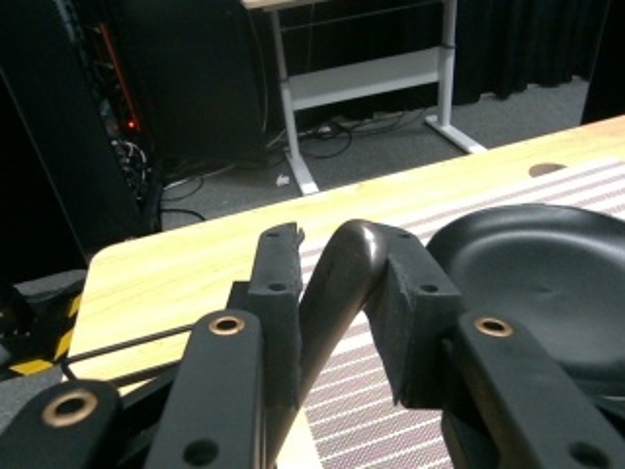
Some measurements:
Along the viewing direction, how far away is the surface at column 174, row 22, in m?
approx. 1.490 m
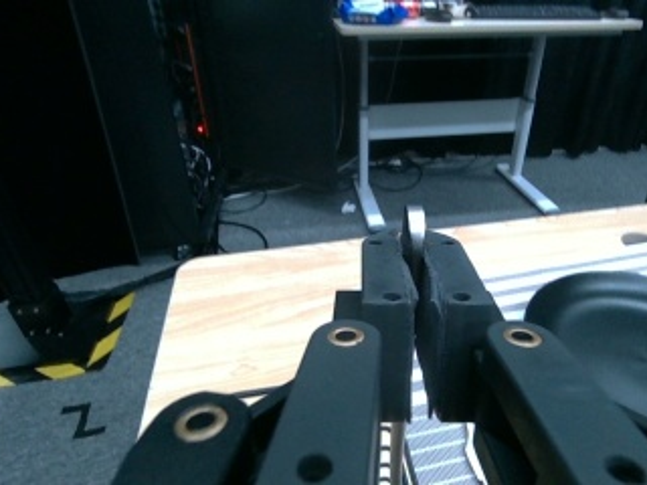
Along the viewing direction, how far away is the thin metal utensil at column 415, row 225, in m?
approx. 0.107 m
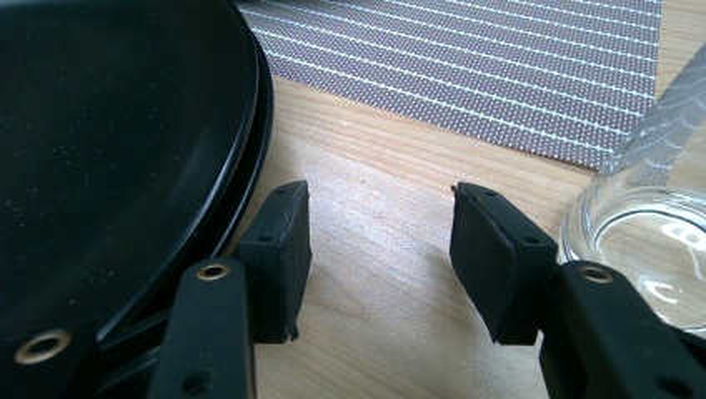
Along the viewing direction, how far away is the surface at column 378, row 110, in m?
approx. 0.149 m
